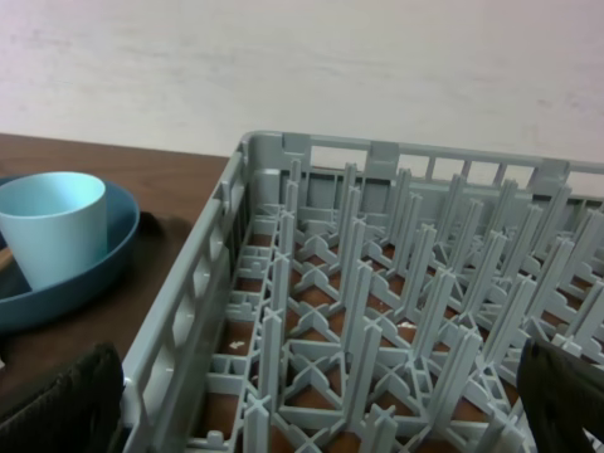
the blue plate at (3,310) left-right offset relative to the gripper	Left 201 mm.
forward distance from the gripper tips along the gripper's pointing direction to the blue cup	226 mm.
the blue cup sideways correction	Left 211 mm.
TCP approach distance the blue plate	143 mm.
